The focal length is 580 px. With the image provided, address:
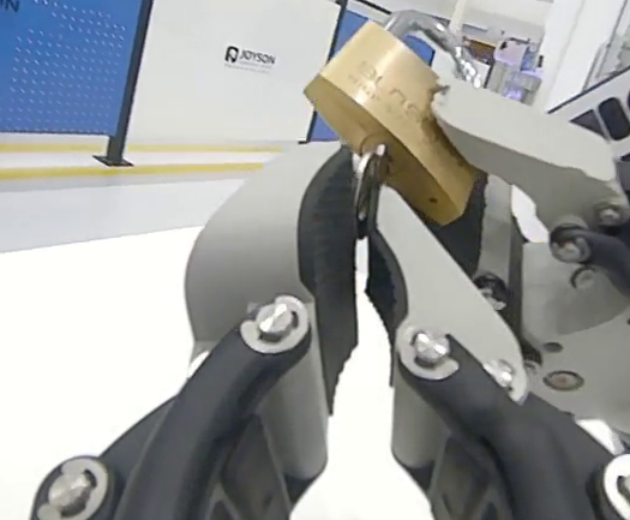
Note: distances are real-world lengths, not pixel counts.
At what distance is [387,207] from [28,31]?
235.3 centimetres

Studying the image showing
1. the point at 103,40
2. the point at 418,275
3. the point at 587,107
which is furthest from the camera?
the point at 103,40

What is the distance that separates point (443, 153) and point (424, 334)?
0.07 meters

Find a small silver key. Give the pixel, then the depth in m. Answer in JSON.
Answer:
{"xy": [369, 173], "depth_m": 0.137}

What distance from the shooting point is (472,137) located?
0.14 metres

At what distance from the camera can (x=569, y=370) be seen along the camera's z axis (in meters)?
0.18

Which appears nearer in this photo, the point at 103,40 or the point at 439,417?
the point at 439,417

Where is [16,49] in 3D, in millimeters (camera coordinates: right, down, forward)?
(-1073, -751, 2075)

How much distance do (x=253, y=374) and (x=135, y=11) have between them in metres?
2.54

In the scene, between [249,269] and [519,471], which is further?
[249,269]

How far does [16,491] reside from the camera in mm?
326

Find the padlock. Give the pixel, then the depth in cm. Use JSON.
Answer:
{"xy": [388, 123], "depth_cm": 14.2}

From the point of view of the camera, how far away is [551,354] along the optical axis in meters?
0.18

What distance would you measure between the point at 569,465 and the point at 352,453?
0.37 meters

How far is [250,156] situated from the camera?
3.29 meters

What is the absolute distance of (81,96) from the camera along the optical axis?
7.749 feet

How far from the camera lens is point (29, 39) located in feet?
6.84

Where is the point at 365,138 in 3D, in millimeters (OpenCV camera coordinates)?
(13, -31, 146)

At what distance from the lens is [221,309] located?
0.11m
